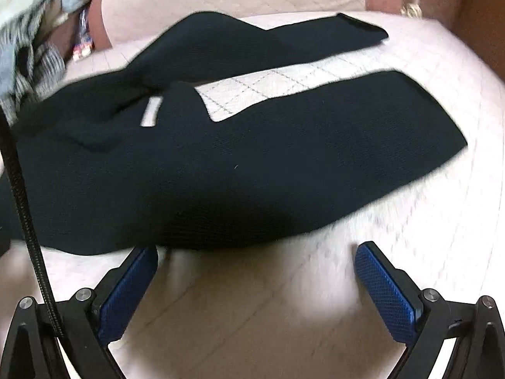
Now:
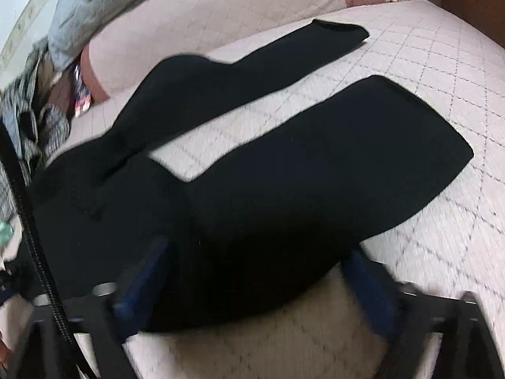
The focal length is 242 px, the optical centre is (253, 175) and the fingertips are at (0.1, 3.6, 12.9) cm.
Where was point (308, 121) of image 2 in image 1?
[333, 93]
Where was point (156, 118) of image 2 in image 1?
[182, 62]
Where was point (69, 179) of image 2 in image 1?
[69, 112]
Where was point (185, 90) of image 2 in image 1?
[217, 43]
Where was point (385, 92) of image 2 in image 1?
[402, 85]
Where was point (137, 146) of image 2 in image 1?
[155, 87]
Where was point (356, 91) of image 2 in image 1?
[378, 78]
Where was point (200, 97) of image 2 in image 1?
[230, 52]
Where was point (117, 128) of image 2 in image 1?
[138, 64]
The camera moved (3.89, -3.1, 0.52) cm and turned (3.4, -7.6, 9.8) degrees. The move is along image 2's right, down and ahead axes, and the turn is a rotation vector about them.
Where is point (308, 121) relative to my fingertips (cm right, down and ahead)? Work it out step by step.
In image 1: (333, 93)
Lens distortion: too large to triangulate
Depth ≈ 16.1 cm
Right of the camera = (x − centre x) × depth / focal length = (308 − 253) × 16.1 / 242 = 3.7 cm
Down from the camera = (y − centre y) × depth / focal length = (121 − 175) × 16.1 / 242 = -3.6 cm
From the fingertips = (right, down, depth) − fingertips = (3.7, -3.6, 16.1) − (0.1, 3.6, 12.9) = (3.6, -7.2, 3.2) cm
Between the fingers? no
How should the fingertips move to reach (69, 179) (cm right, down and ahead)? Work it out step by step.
In image 1: (69, 112)
Lens distortion: large, but it mostly cancels out here
Corrected for the turn = (69, 112) rotated by (-3.4, 7.6, -9.8) degrees = (111, 158)
Parallax in x = 111 − 69 = 42 px
Pixels from centre = 111 − 253 = -142 px
Depth = (focal length × move right − pixels from centre × move ahead) / parallax = (242 × 3.89 − (-142) × 0.52) / 42 = (941.38 − (-73.84)) / 42 = 1015.22 / 42 = 24.2 cm
Right of the camera ≈ -23.6 cm
Down from the camera ≈ 0.4 cm
From the fingertips = (right, down, depth) − fingertips = (-23.6, 0.4, 24.2) − (0.1, 3.6, 12.9) = (-23.7, -3.2, 11.3) cm
Between the fingers? no
